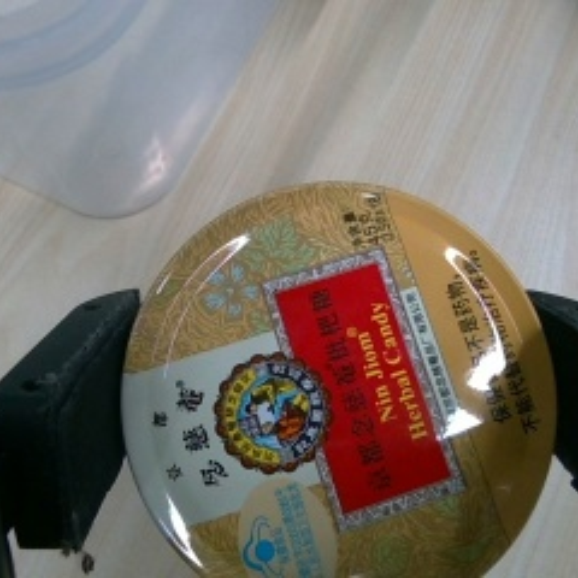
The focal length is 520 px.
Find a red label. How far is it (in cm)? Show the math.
Pixel: (338, 316)
Edge pixels: (327, 279), (397, 494)
Apparent span = sqrt((397 - 327)**2 + (494 - 279)**2) = 226 px
Real span ~ 3.4 cm
Depth = focal length * real span / apparent span = 520 * 3.4 / 226 = 7.8 cm
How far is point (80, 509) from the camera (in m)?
0.071
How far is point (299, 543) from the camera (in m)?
0.076
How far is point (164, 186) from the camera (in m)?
0.208
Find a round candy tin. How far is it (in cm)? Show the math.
Pixel: (338, 400)
Edge pixels: (126, 379), (552, 379)
Apparent span = 552 - 126 = 426 px
Real span ~ 6.6 cm
Depth = focal length * real span / apparent span = 520 * 6.6 / 426 = 8.1 cm
